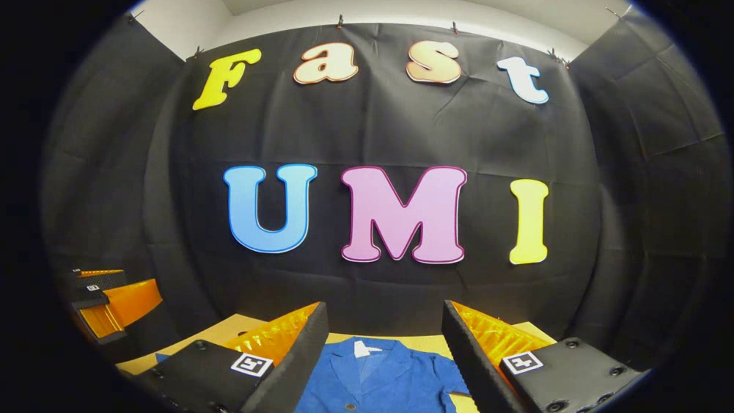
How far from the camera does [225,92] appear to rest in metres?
0.734

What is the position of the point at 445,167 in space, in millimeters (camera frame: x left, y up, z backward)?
(-236, 133, -673)

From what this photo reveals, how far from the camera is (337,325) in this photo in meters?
0.722

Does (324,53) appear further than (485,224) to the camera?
Yes

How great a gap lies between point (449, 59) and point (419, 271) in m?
0.917

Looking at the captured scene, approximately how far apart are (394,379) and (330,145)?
803 millimetres

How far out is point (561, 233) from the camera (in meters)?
0.632

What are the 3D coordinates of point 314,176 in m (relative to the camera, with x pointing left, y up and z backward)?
(0.169, 0.108, -0.730)

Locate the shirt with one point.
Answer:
(381, 403)

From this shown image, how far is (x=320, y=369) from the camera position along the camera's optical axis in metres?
0.498

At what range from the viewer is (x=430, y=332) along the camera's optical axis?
2.232ft

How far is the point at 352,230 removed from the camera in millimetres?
701

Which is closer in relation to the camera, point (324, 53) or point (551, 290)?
point (551, 290)

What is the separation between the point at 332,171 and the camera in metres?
0.726

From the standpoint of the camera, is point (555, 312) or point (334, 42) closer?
point (555, 312)

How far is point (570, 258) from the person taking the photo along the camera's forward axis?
62.3cm

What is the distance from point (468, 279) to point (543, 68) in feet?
3.657

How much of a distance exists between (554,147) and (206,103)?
4.603 feet
